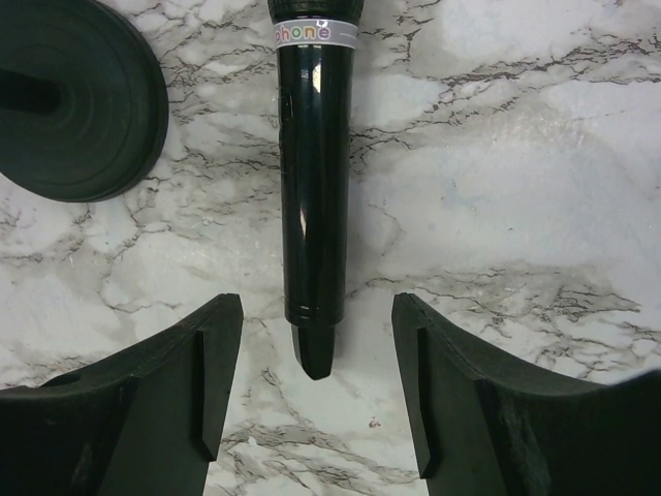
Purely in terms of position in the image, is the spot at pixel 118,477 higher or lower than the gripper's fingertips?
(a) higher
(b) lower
(b)
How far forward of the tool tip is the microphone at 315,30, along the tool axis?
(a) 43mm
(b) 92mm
(b)
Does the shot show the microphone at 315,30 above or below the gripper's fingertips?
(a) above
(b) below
(a)
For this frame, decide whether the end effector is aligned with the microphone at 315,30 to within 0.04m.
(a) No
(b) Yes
(a)
